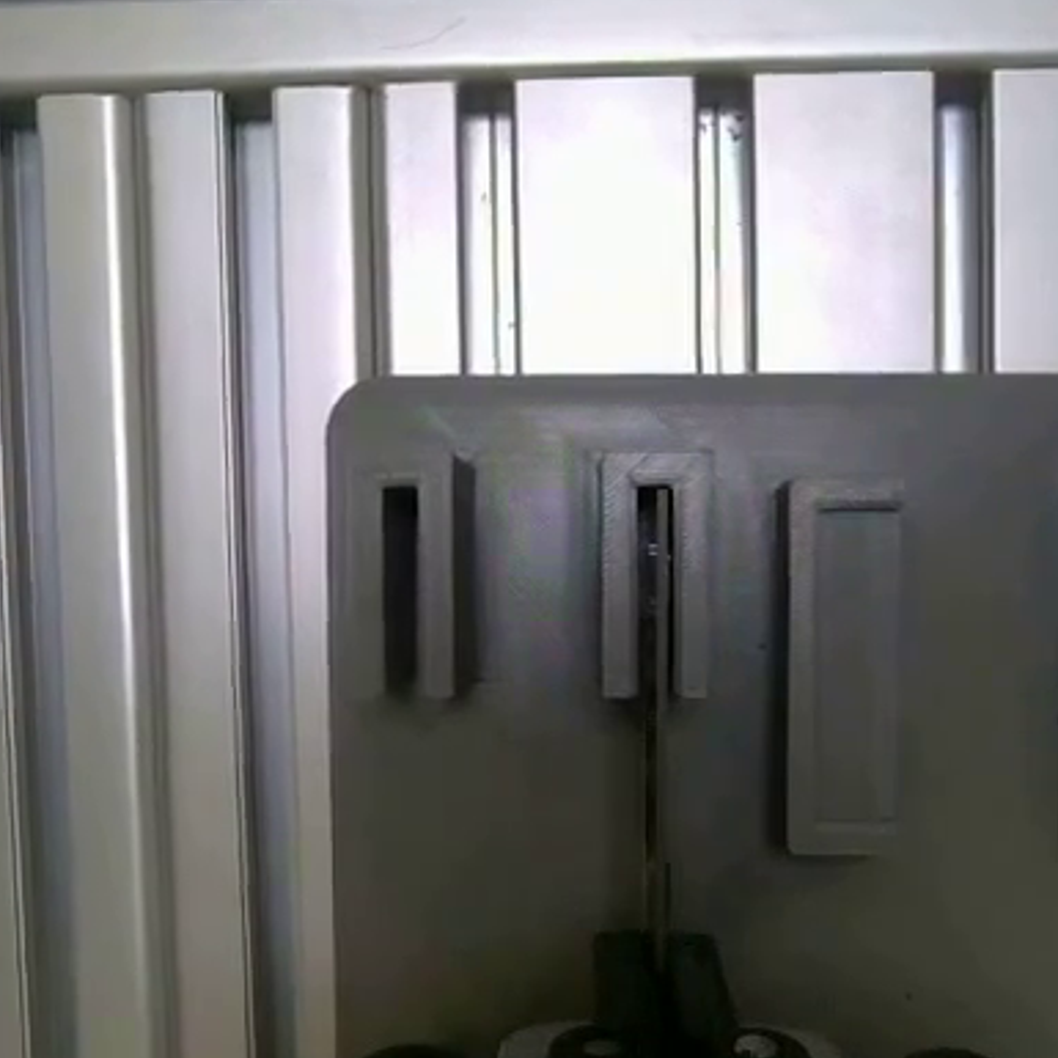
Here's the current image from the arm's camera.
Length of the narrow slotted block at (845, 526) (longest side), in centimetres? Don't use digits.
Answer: Six centimetres.
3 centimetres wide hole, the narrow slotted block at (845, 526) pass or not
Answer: Yes.
